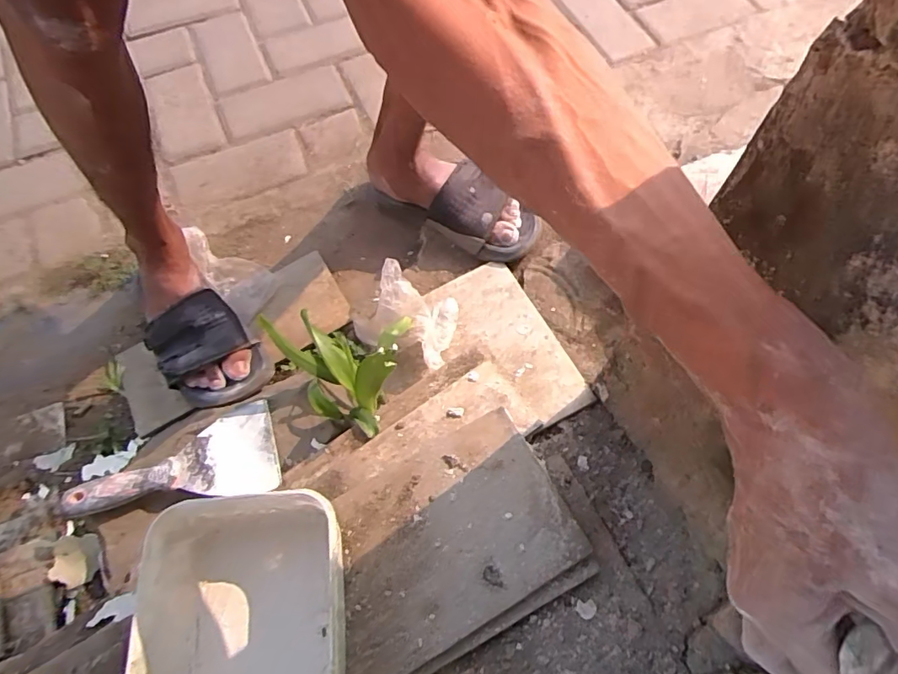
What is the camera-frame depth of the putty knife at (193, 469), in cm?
53.9
